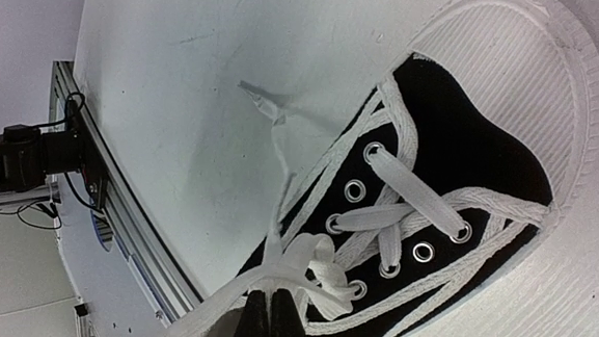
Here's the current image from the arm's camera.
In this image, the shoe seen at (464, 157) sits on the gripper's right.
In the camera picture, the vertical way to aim at the shoe seen at (464, 157) is up.
